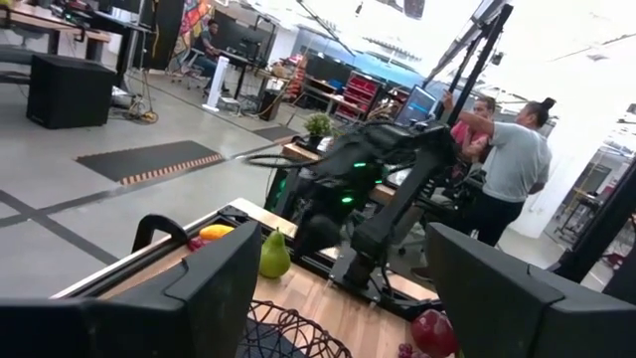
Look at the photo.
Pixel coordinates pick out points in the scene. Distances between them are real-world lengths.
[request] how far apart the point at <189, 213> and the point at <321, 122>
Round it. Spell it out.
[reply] one hundred twenty-eight centimetres
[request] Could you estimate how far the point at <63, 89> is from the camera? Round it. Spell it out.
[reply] two hundred eighty-one centimetres
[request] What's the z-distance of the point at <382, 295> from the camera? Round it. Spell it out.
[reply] seventy-three centimetres
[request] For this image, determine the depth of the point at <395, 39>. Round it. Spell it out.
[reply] five hundred seventeen centimetres
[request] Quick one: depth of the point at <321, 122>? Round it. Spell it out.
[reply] one hundred ninety-eight centimetres
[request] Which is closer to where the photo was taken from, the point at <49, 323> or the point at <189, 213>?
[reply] the point at <49, 323>
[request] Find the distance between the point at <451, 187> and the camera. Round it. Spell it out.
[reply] one hundred ninety-five centimetres
